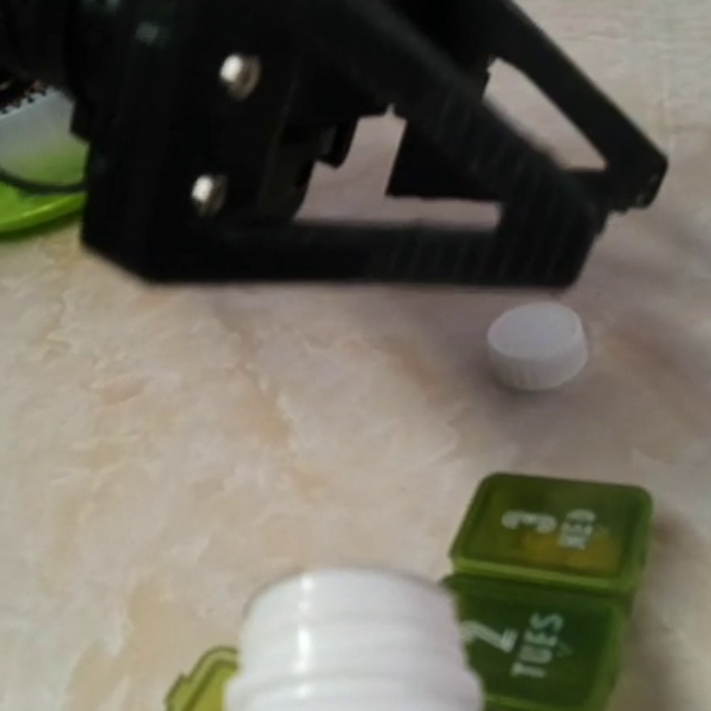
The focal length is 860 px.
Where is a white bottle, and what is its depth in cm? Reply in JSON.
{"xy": [351, 652], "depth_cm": 8.4}
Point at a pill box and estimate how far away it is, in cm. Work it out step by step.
Position in the image: (572, 534)
Opposite edges: (466, 517), (648, 545)
Span in pixels = √((648 − 466)² + (545 − 517)²) = 184 px
True span ≈ 4.1 cm
Distance from the camera = focal length × true span / span in pixels = 860 × 4.1 / 184 = 19.2 cm
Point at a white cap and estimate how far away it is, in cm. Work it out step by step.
Position in the image: (538, 349)
Opposite edges: (491, 358), (584, 335)
Span in pixels = √((584 − 491)² + (358 − 335)²) = 96 px
True span ≈ 2.9 cm
Distance from the camera = focal length × true span / span in pixels = 860 × 2.9 / 96 = 26.0 cm
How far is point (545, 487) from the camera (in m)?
0.19
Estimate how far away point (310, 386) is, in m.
0.29
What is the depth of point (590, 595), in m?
0.16
